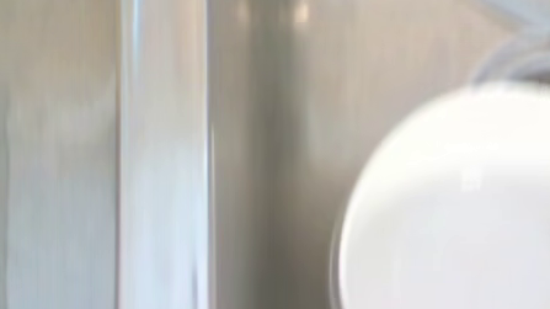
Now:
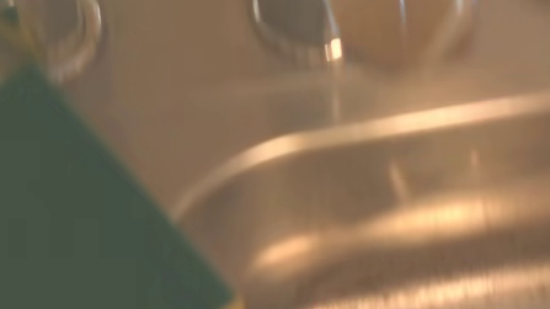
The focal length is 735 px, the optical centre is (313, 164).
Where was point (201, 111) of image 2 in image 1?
out of view
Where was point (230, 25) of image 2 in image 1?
out of view
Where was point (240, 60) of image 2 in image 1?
out of view
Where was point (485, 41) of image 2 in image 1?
out of view
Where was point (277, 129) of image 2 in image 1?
out of view
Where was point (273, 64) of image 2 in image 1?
out of view
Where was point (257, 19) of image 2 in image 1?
out of view
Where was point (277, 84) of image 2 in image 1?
out of view
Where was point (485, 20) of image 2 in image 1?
out of view
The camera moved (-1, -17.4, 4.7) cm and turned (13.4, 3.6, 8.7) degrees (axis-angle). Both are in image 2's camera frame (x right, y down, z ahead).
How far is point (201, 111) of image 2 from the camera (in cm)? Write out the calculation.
Same point in image 1: out of view, so can't triangulate
Estimated depth ≈ 25.1 cm
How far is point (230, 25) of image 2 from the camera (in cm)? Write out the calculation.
Same point in image 1: out of view, so can't triangulate
Estimated depth ≈ 26.3 cm
